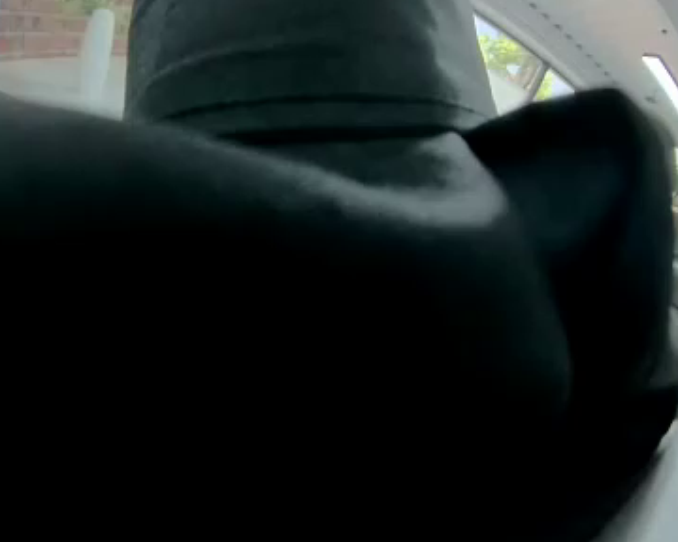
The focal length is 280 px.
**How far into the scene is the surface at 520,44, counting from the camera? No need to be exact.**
About 269 centimeters.

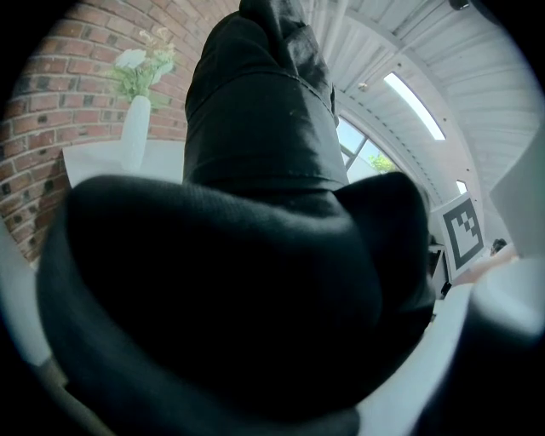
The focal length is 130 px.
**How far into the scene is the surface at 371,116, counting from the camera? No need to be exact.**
About 205 centimeters.

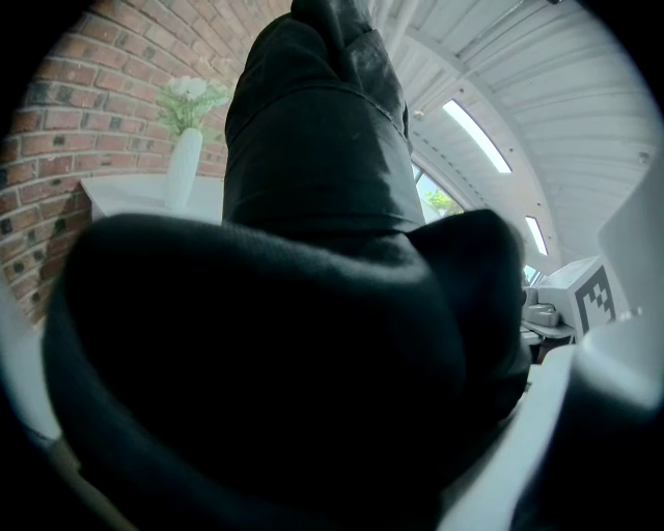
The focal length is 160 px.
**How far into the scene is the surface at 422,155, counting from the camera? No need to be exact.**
About 257 centimeters.

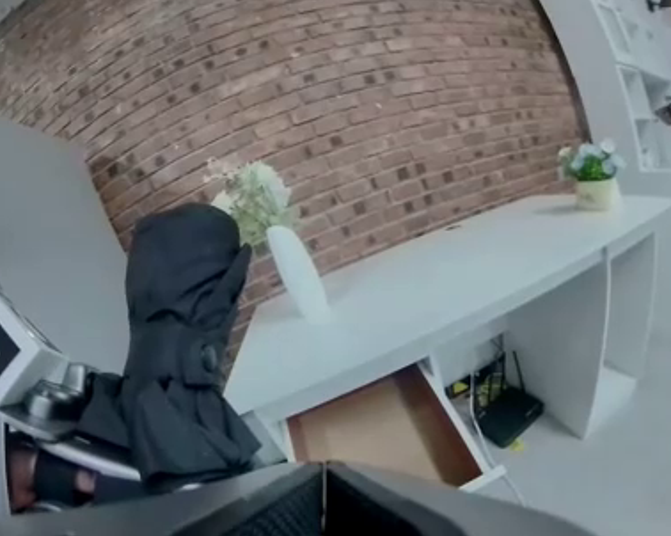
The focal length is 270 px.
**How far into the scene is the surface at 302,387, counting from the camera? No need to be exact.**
About 33 centimeters.

